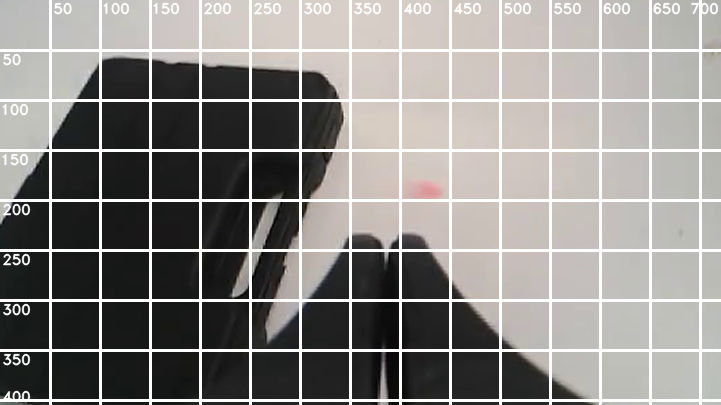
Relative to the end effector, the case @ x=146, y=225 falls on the left.
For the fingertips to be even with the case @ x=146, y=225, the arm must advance 33.0 cm.
